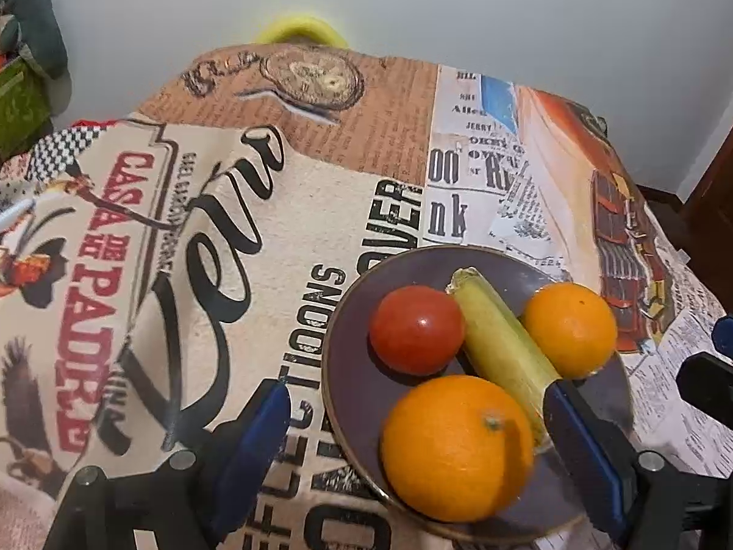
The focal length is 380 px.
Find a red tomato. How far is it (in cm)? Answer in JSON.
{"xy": [418, 324], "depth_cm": 18.3}
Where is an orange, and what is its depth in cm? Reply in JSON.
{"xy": [455, 442], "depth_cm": 13.1}
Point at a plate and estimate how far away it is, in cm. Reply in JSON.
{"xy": [361, 390], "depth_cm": 18.2}
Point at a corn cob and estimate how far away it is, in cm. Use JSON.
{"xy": [503, 354], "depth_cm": 19.2}
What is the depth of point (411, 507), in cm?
13.9
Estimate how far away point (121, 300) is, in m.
0.180
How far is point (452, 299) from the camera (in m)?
0.199
